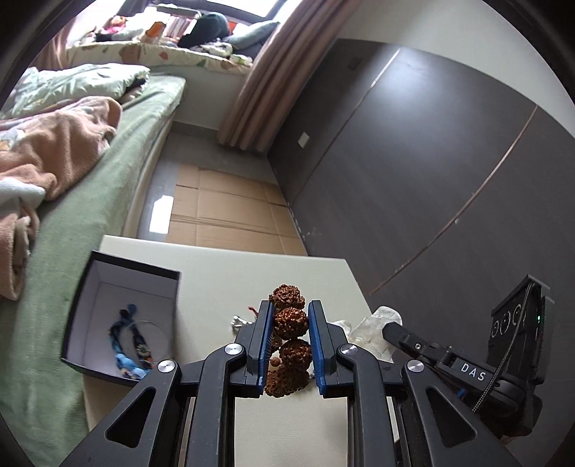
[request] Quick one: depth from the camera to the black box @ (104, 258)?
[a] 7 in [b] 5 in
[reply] a
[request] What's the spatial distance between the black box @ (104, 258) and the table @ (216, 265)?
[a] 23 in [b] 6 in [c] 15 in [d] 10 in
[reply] b
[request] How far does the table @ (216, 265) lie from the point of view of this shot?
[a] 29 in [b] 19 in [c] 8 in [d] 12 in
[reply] d
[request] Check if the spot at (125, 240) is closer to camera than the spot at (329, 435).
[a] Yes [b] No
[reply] b
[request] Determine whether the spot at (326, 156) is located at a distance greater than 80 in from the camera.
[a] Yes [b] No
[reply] b
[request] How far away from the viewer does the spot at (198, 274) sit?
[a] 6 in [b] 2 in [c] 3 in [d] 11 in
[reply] d
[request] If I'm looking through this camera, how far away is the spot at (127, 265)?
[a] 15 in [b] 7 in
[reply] b
